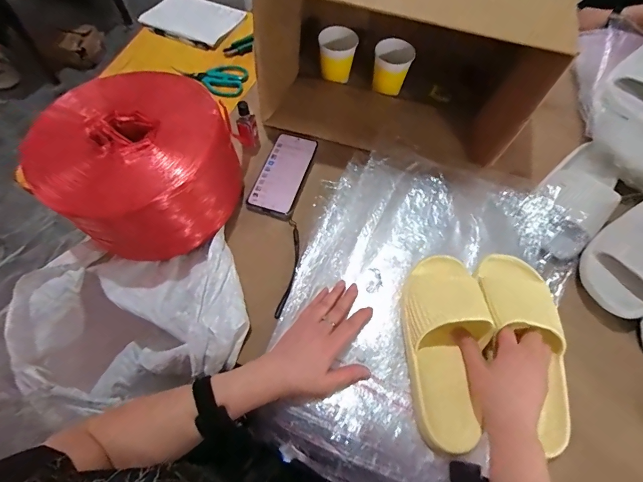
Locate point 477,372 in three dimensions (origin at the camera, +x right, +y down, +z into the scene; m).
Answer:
(0.198, 0.166, 0.449)

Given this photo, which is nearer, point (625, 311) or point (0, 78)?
point (625, 311)

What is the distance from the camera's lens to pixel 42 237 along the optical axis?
4.375 feet

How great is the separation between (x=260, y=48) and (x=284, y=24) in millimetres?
52

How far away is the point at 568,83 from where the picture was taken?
0.76 m

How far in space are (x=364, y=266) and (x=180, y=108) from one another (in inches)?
13.92

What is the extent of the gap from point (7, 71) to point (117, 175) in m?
1.72

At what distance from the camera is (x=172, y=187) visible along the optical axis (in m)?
0.43

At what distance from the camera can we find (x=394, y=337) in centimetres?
49.3

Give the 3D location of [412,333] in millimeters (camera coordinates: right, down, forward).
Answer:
(119, 121, 463)

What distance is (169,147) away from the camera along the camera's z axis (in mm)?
476

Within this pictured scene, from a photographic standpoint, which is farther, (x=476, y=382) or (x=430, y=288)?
(x=430, y=288)

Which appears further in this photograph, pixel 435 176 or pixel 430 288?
pixel 435 176

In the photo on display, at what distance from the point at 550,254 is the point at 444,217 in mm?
169

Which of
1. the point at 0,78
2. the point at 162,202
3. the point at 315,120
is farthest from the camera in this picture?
the point at 0,78

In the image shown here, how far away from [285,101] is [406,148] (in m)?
0.27

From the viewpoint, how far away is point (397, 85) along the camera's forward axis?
0.70 m

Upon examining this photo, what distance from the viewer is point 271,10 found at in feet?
1.63

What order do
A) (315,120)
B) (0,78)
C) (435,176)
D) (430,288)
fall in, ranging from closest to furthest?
1. (430,288)
2. (435,176)
3. (315,120)
4. (0,78)

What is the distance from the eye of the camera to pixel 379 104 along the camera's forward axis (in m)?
0.74

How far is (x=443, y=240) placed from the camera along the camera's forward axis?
556mm

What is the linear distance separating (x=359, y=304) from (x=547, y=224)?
32.8 centimetres

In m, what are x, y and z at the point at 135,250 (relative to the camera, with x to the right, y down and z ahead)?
(-0.268, 0.013, 0.512)
